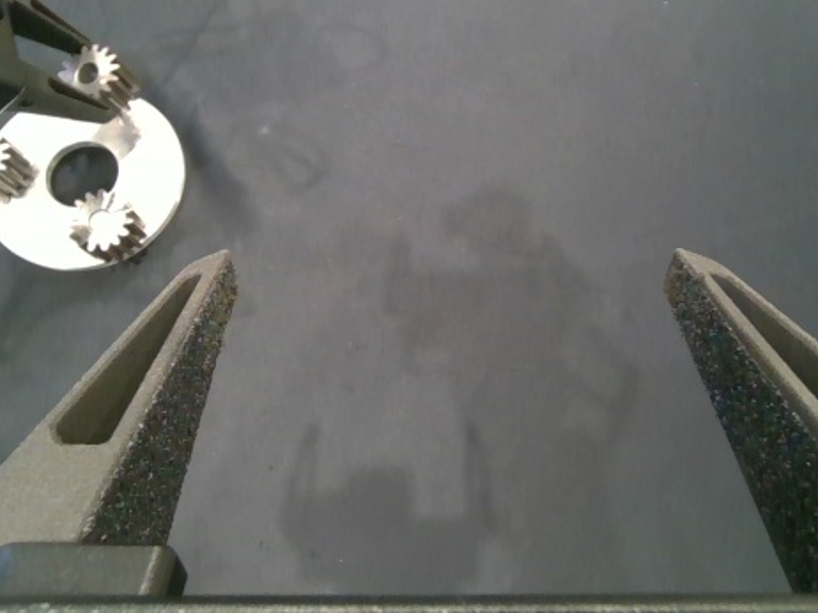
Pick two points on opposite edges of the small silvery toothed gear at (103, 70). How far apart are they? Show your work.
True size ~ 3.1 cm
Opposite edges: (91, 96), (112, 53)
Size in the image = sqrt((112 - 91)**2 + (96 - 53)**2) = 48 px
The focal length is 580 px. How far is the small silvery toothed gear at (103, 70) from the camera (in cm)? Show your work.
Depth = focal length * true size / size in the image = 580 * 3.1 / 48 = 37.5 cm
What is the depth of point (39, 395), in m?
0.367
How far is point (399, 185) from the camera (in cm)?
41.4
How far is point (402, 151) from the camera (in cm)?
42.0
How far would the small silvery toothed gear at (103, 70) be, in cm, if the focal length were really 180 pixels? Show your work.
Depth = focal length * true size / size in the image = 180 * 3.1 / 48 = 11.6 cm
